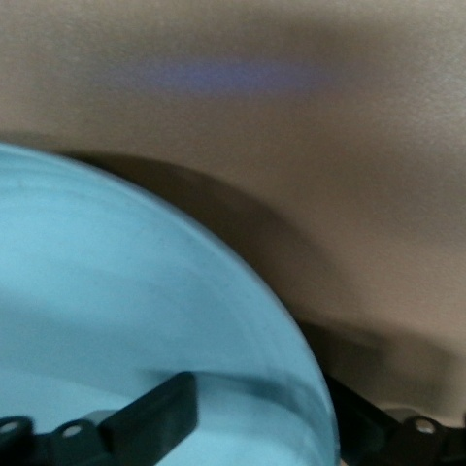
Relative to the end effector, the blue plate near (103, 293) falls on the left.
